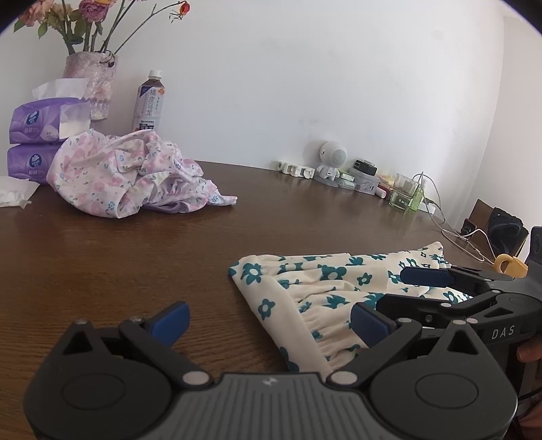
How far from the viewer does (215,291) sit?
21.4 cm

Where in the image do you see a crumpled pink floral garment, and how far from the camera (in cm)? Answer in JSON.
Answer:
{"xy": [136, 173], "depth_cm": 29.5}

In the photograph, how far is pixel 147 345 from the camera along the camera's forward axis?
2.73 inches

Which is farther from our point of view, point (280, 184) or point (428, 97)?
point (428, 97)

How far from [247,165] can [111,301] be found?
0.581m

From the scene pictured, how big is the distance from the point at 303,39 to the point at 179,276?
2.280 ft

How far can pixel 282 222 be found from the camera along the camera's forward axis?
1.272 feet

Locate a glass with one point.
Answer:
(405, 195)

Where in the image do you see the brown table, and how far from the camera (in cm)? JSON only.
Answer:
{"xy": [136, 264], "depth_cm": 21.1}

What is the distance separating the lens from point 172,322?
0.107 metres

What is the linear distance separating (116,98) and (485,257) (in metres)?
1.162

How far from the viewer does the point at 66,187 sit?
0.240 m

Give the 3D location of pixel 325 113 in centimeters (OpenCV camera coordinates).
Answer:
(16.5, -39.9, 67.9)

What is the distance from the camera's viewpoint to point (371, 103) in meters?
0.707

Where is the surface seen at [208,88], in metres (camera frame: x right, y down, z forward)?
(-0.153, -0.385, 0.519)

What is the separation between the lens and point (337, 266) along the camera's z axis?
229mm

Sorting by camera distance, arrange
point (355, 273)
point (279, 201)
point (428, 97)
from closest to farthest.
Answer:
1. point (355, 273)
2. point (279, 201)
3. point (428, 97)

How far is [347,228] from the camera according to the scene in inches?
17.32

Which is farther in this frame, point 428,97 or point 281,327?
point 428,97

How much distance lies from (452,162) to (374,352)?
56.69 inches
